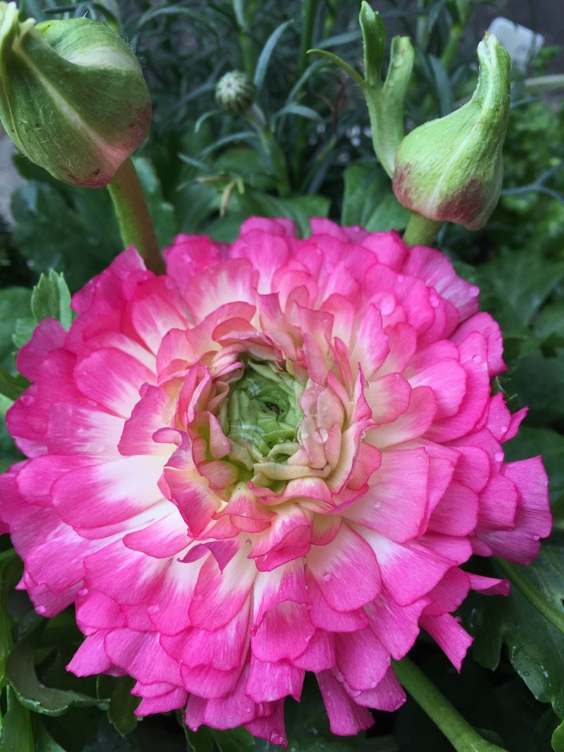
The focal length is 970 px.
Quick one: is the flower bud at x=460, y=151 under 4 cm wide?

Yes.

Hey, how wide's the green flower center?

Around 1.7 cm across.

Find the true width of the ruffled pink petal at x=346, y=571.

Around 1.2 cm across.

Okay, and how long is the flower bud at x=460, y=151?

Around 3.1 cm long.

